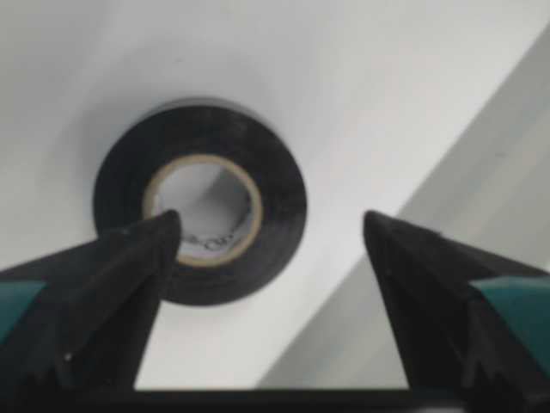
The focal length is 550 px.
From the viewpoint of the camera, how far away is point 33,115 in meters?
0.175

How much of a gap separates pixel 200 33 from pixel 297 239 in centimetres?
7.2

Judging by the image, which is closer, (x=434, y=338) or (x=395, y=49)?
(x=434, y=338)

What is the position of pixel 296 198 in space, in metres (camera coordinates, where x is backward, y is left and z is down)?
(-0.170, -0.009, -0.001)

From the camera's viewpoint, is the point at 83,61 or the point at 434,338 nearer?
the point at 434,338

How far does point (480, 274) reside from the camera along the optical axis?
104mm

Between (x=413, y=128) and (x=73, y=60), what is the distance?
11.5 cm

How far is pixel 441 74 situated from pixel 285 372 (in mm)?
126

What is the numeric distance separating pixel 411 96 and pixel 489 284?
0.334 ft

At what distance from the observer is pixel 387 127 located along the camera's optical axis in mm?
190

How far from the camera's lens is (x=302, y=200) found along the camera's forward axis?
17.1 centimetres

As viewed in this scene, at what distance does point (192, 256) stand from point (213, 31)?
7.2 cm

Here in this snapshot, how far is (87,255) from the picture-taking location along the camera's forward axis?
118mm

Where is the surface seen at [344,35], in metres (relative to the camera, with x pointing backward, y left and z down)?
(-0.178, -0.025, -0.054)

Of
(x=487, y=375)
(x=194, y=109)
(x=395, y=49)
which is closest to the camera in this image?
(x=487, y=375)

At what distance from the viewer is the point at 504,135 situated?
194 millimetres

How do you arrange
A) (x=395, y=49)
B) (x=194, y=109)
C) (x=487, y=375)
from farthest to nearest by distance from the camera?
(x=395, y=49) > (x=194, y=109) > (x=487, y=375)

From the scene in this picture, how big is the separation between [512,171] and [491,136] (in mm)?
15

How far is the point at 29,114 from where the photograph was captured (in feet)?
0.574

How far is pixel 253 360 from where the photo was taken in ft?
0.697

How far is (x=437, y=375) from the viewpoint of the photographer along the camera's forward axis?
12.3 centimetres

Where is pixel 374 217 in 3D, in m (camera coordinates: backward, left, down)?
(-0.154, -0.030, 0.004)

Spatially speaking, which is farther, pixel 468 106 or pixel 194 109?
pixel 468 106
